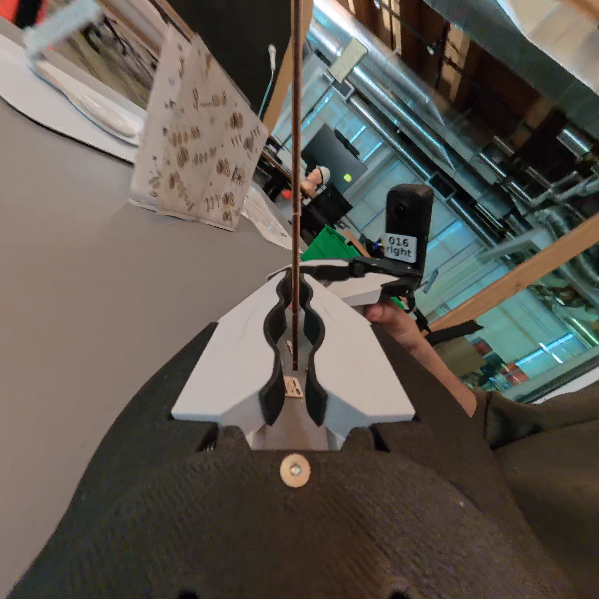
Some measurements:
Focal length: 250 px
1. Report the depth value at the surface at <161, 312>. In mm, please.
Around 202 millimeters.
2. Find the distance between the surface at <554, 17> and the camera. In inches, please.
Close to 70.6 inches.
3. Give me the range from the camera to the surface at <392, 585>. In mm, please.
Looks like 38 millimeters.
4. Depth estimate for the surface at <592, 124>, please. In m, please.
It's 1.911 meters away.
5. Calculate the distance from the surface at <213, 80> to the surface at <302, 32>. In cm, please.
That's roughly 22.6 centimeters.
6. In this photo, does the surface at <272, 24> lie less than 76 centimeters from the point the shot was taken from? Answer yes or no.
Yes
